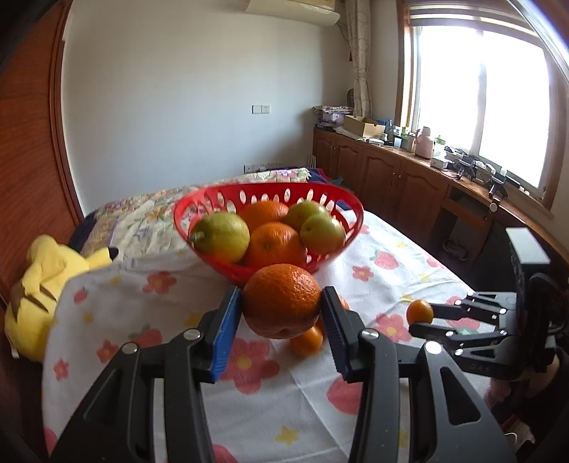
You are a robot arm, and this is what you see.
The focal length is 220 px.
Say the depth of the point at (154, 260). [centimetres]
31.9
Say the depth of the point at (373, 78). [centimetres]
155.9
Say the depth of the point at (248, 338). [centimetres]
22.3
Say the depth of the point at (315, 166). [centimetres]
224.2
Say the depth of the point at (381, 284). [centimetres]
29.4
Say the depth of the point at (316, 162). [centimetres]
224.3
